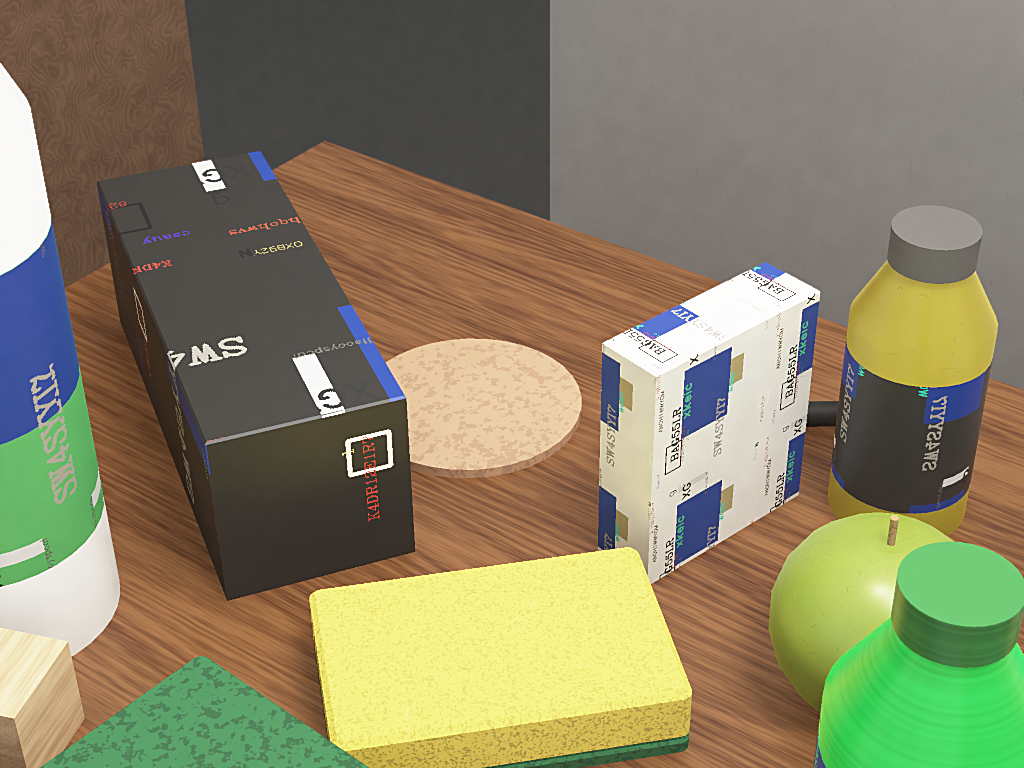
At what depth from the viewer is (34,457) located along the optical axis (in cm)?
54.2

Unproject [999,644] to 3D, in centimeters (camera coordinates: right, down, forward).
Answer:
(11.3, 6.0, 40.4)

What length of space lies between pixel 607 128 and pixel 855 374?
0.488 metres

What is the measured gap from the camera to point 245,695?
0.526 metres

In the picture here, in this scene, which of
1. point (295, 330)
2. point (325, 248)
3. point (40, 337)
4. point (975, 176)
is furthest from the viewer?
point (975, 176)

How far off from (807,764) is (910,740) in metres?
0.138

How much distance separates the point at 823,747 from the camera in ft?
1.436

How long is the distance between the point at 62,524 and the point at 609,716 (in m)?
0.187

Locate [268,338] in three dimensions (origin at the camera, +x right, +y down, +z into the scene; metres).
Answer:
(-0.087, -0.016, 0.621)

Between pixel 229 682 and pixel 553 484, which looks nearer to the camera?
pixel 229 682

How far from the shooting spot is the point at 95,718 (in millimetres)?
566

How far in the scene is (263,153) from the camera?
218.7cm

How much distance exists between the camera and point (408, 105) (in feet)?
7.524

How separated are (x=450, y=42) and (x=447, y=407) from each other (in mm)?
1825

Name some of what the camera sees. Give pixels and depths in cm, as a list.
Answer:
- box [705, 417]: 59.1 cm

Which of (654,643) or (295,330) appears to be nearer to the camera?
(654,643)

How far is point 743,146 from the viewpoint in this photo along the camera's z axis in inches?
39.76

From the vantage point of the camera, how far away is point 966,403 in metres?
0.599
